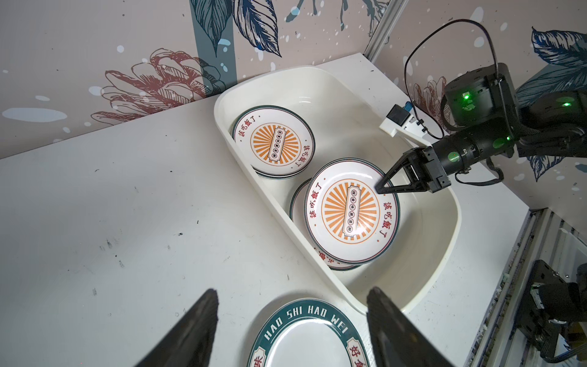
Would at least one of these be false in the camera view: 'the orange sunburst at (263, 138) is left of the gripper', 'the gripper is right of the orange sunburst'?
No
From the camera's point of view, which way should the gripper move to reach the orange sunburst, left or right?
Left
